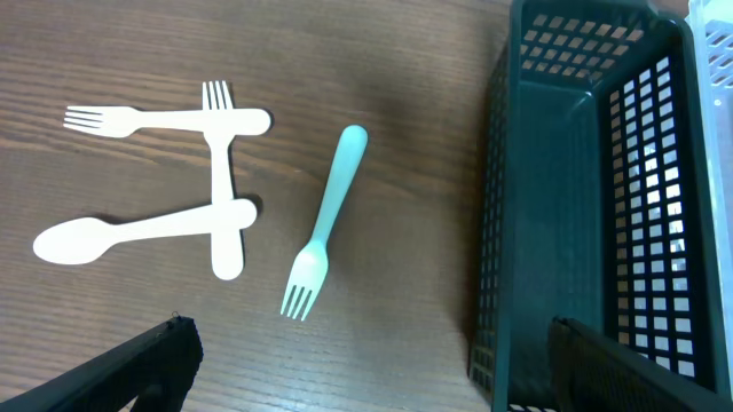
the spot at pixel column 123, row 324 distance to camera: 27 cm
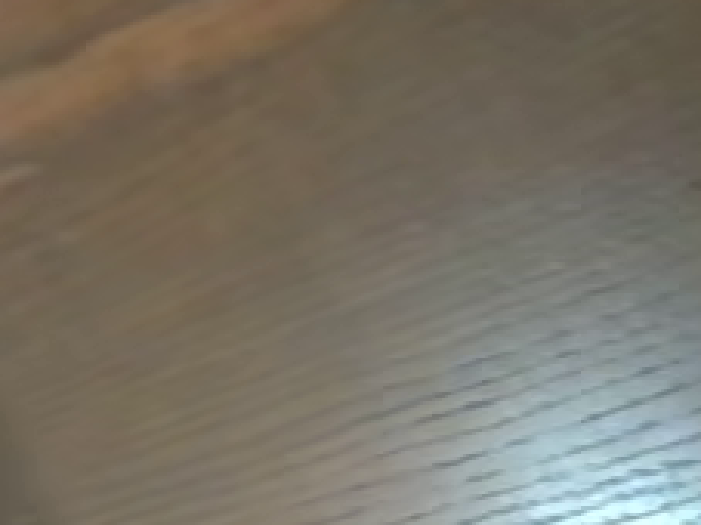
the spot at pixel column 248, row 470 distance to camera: 26 cm
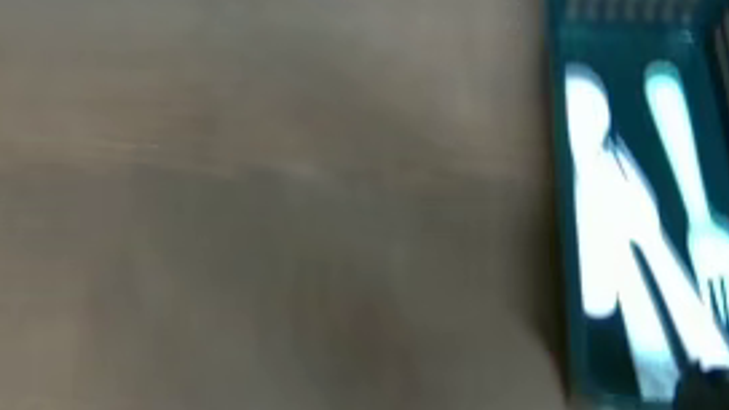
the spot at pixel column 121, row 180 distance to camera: 55 cm
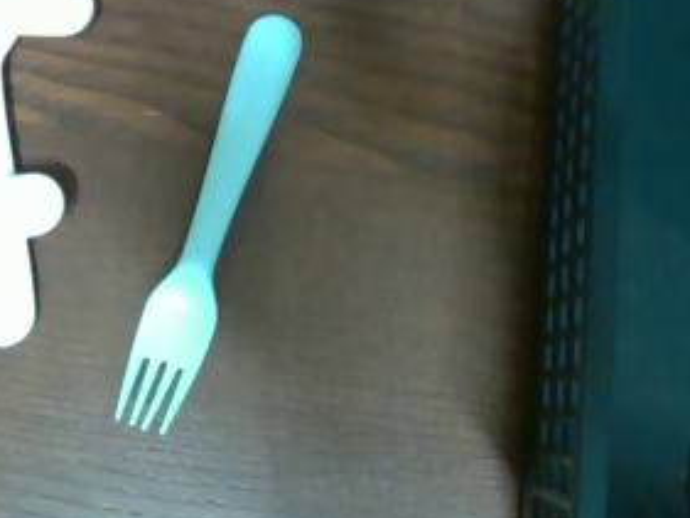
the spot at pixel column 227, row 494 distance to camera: 28 cm
